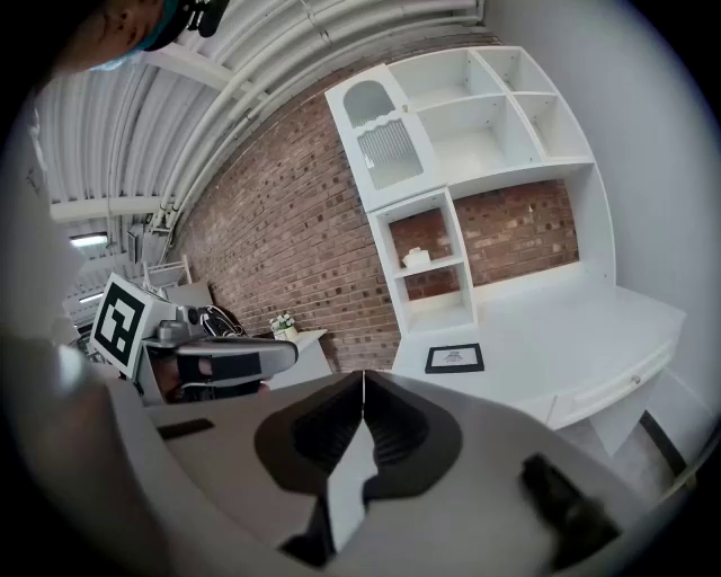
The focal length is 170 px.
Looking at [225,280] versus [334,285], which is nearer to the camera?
[334,285]

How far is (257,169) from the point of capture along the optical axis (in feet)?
3.555

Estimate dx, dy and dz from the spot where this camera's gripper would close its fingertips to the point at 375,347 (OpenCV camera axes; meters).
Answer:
(0.072, 0.344, 0.978)

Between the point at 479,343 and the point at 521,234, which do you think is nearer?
the point at 479,343

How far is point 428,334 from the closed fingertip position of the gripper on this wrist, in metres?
0.589

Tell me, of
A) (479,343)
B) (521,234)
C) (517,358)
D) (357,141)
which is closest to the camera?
(517,358)

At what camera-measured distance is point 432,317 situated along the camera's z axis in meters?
0.734

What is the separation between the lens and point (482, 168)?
61.3 centimetres

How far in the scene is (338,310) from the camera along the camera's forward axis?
1109 millimetres

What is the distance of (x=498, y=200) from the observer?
678 mm

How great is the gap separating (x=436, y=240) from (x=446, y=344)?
53.9cm

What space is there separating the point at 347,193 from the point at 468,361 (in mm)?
989

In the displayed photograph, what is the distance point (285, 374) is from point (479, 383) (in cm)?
91.1

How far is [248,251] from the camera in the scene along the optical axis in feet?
4.214

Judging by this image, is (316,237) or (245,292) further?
(245,292)

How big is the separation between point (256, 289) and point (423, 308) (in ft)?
4.427

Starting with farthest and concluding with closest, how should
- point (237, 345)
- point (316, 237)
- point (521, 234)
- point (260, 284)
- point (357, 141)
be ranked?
point (260, 284), point (316, 237), point (521, 234), point (357, 141), point (237, 345)

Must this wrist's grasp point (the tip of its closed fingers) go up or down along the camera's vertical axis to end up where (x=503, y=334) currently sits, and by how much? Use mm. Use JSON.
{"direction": "down", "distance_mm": 96}

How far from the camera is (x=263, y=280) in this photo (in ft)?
4.221

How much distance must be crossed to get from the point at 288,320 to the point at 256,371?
1.121 m

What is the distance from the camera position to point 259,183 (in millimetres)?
1102

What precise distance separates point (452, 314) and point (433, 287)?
232 millimetres

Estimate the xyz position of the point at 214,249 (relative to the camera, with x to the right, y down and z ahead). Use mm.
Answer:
(-1650, -414, 1477)

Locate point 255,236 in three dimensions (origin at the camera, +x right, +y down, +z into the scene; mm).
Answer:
(-905, -421, 1220)

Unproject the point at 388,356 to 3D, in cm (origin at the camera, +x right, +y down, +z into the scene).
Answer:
(14.8, 45.8, 107.4)

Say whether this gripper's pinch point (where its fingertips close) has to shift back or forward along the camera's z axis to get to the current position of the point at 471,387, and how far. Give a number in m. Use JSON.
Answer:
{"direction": "forward", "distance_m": 0.212}

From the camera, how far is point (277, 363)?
0.433 ft
